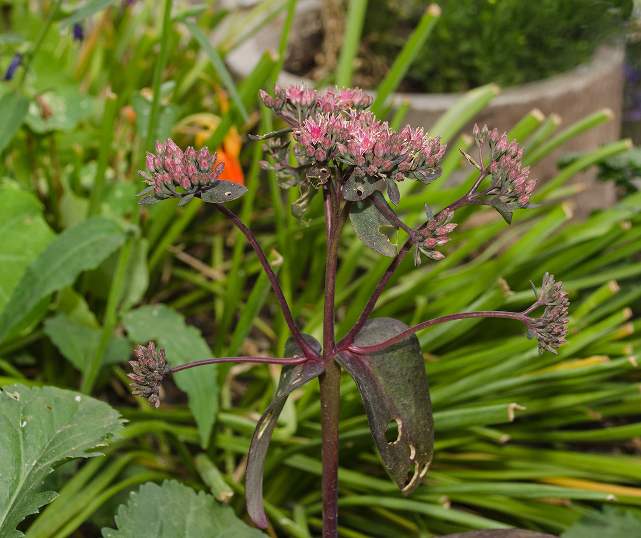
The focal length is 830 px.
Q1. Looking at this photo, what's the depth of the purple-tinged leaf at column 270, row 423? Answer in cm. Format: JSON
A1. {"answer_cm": 31.0}

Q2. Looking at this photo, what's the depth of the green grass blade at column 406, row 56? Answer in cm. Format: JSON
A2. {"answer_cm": 53.8}

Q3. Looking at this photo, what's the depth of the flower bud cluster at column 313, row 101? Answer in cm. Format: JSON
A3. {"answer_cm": 31.2}

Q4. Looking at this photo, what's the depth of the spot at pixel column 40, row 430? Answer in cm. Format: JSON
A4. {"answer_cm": 33.7}

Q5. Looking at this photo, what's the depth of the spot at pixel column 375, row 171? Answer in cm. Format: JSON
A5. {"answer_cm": 28.2}

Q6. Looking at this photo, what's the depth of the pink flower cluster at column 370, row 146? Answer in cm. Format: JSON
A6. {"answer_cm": 28.3}

